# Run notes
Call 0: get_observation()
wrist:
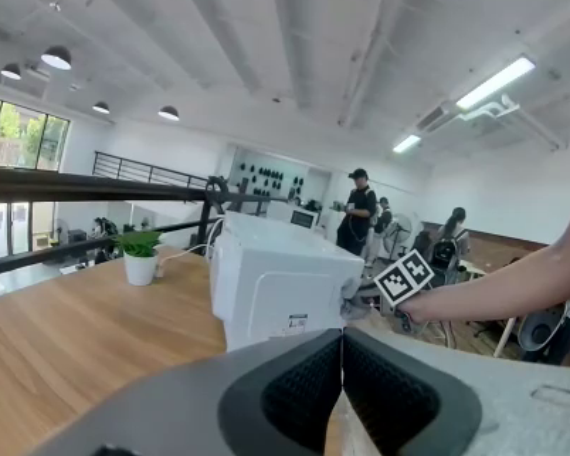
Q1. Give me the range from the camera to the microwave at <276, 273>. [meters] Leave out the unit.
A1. 0.44

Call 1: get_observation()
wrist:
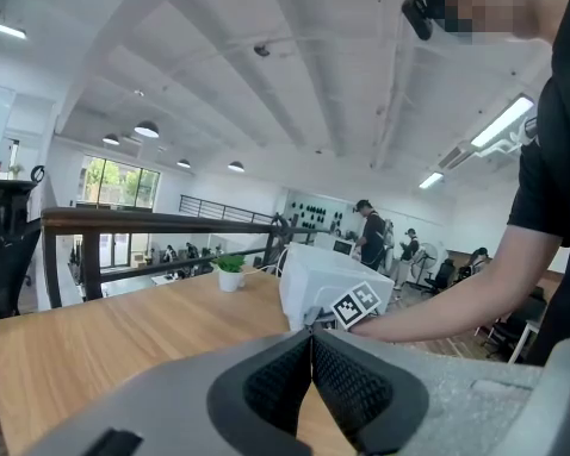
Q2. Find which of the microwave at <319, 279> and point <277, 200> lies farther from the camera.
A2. point <277, 200>

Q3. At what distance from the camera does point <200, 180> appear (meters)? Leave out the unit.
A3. 6.88

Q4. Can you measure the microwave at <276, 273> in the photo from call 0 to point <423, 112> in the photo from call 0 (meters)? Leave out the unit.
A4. 4.56

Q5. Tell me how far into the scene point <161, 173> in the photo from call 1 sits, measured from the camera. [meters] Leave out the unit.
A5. 5.92

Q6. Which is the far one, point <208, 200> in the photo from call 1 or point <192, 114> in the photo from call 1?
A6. point <208, 200> in the photo from call 1

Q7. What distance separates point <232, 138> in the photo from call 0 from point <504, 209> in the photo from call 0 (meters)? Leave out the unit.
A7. 6.27

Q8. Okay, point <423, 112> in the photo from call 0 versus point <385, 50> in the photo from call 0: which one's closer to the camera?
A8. point <385, 50> in the photo from call 0

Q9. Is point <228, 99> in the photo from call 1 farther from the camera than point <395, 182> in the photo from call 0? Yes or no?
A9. no

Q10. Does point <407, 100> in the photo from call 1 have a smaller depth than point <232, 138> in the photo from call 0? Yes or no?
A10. yes

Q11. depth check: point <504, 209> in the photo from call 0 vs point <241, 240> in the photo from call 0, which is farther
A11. point <504, 209> in the photo from call 0

